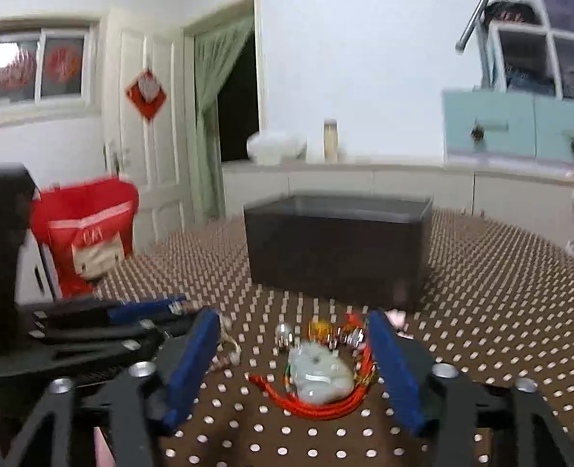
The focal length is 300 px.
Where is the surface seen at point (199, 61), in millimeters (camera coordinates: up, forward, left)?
(1486, 2196, 766)

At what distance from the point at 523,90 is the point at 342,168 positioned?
805 millimetres

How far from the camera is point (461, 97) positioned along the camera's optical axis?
869 millimetres

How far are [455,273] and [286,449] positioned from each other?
221 millimetres

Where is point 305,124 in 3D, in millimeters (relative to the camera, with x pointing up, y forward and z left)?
(637, 1663, -104)

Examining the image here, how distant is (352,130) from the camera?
1514 mm

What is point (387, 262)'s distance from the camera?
0.19 meters

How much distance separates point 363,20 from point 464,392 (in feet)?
5.75

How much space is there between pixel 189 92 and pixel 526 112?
7.825 feet

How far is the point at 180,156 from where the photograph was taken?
2.25m

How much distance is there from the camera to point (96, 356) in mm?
97

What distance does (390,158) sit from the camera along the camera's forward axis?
1437 millimetres

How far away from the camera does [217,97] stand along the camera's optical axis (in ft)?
8.13

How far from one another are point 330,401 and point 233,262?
0.21 meters

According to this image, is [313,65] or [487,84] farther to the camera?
[313,65]

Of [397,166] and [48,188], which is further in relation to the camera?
[48,188]

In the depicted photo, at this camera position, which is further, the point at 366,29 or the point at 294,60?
the point at 294,60

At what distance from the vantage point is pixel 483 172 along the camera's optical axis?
0.83 metres

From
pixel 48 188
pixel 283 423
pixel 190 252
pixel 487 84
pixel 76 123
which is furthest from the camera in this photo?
pixel 76 123

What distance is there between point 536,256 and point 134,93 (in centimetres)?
220.5

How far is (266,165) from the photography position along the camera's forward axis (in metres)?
1.34

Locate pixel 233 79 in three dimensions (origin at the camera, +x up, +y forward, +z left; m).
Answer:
(1.326, 2.295, 0.462)

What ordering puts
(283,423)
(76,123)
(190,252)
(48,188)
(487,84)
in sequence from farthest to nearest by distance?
(76,123)
(48,188)
(487,84)
(190,252)
(283,423)
